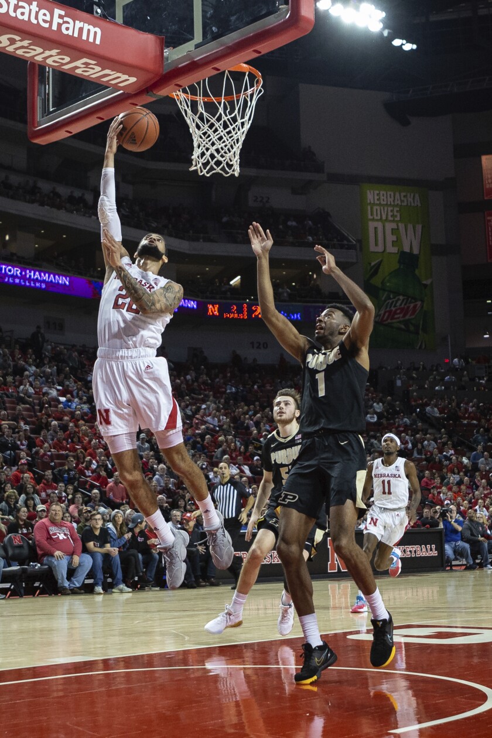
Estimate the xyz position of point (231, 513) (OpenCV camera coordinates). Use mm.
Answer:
(-226, 2273, 12883)

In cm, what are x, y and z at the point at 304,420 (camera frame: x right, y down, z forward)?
(41, 36, 571)

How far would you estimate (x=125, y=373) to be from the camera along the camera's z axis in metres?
5.82

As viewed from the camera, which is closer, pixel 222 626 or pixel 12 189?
pixel 222 626

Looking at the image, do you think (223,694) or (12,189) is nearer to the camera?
(223,694)

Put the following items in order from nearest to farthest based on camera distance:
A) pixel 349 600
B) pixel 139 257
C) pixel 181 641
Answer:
pixel 139 257, pixel 181 641, pixel 349 600

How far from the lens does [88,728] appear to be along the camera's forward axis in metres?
3.99

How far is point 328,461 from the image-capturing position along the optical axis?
17.9 ft

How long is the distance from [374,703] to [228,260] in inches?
1280

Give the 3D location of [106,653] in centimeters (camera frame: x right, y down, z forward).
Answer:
(-111, 226, 650)

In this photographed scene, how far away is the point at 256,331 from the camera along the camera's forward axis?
37.2 metres

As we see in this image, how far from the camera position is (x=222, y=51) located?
5383mm

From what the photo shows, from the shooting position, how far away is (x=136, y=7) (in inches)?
228

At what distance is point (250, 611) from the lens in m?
10.0

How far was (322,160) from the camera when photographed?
38.6 m

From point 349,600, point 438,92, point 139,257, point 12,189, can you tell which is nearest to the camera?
point 139,257

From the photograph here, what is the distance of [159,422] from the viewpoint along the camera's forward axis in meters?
5.85

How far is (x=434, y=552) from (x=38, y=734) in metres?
15.0

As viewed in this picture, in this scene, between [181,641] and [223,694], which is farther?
[181,641]

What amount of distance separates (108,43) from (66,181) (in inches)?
1181

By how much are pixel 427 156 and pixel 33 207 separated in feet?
64.8

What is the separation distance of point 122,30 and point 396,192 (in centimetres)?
3498

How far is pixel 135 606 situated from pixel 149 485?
538 cm
